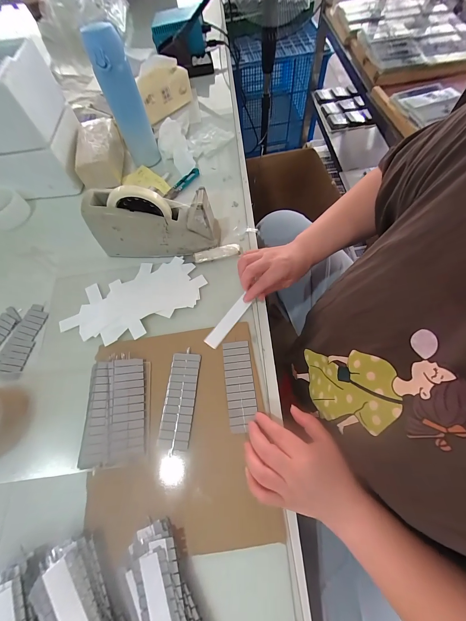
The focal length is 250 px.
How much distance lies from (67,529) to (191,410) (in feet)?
0.661

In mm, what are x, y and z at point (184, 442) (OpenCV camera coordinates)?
(-63, 174, 334)

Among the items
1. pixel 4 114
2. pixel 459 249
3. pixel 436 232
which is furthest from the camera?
pixel 4 114

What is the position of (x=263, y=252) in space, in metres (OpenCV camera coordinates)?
(0.049, -0.093, 0.409)

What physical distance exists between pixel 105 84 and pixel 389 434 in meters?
0.672

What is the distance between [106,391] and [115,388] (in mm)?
12

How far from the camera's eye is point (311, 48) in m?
1.298

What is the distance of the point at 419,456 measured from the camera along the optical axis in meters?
0.208

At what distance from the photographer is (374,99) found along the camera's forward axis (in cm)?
79.1

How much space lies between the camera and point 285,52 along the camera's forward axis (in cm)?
130.6

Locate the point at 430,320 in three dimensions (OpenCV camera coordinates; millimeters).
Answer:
(167, 9, 215)

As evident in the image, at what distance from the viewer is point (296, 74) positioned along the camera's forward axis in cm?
136.8

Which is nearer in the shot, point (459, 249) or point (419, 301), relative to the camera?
point (459, 249)

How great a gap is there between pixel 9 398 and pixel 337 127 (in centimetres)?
149.7

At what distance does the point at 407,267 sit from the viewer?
23.9cm

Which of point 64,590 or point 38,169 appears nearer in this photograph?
point 64,590

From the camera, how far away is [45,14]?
844 mm

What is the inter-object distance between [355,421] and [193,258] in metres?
0.353

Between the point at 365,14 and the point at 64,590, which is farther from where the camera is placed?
the point at 365,14

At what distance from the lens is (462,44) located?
81.4 centimetres

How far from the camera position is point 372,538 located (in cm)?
26.3

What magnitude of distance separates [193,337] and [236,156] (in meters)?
0.440

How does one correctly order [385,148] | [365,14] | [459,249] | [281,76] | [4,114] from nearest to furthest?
[459,249] < [4,114] < [365,14] < [385,148] < [281,76]
